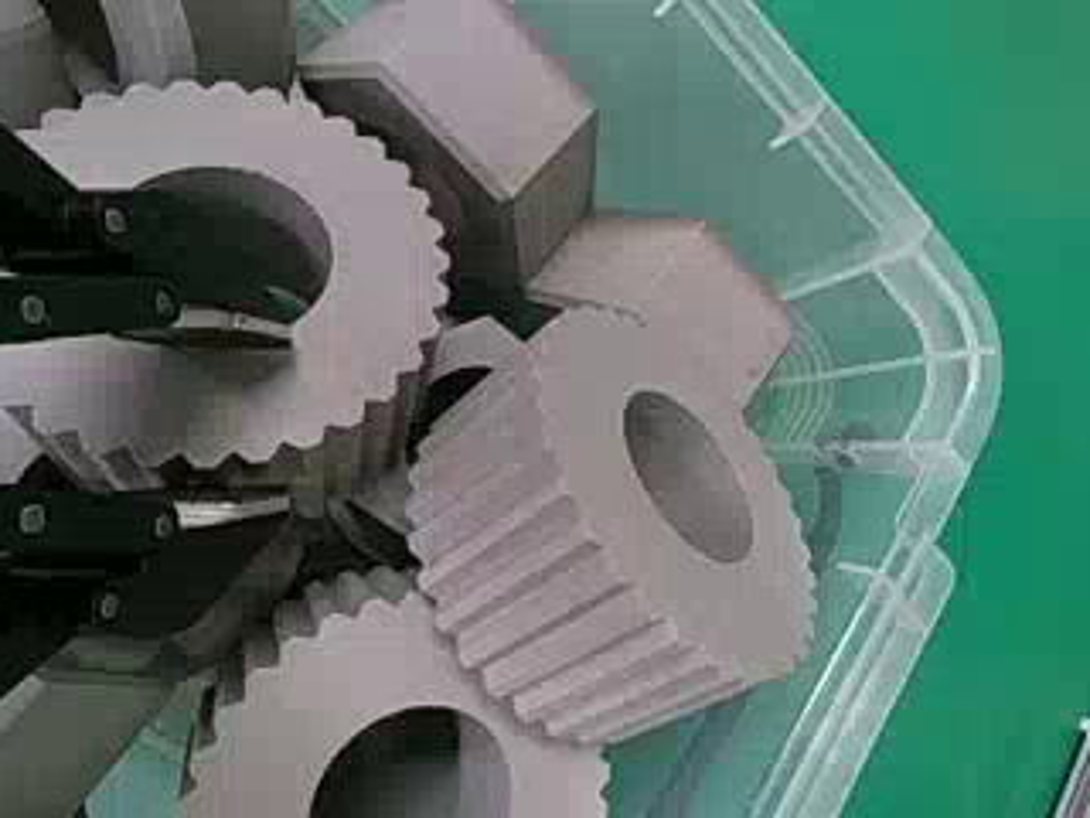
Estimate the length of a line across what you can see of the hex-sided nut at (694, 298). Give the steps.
Actual span ≈ 8.5 cm
Edges: (569, 236), (785, 344)
Apparent span = √((785 - 569)² + (344 - 236)²) = 241 px
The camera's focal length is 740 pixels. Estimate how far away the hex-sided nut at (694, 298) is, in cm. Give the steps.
Depth = focal length · actual span / apparent span = 740 · 8.5 / 241 = 26.1 cm
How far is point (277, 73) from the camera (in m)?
0.213
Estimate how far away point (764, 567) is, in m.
0.187
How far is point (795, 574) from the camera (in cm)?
19.5
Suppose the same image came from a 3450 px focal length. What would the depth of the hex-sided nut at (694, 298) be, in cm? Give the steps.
Depth = focal length · actual span / apparent span = 3450 · 8.5 / 241 = 121.7 cm
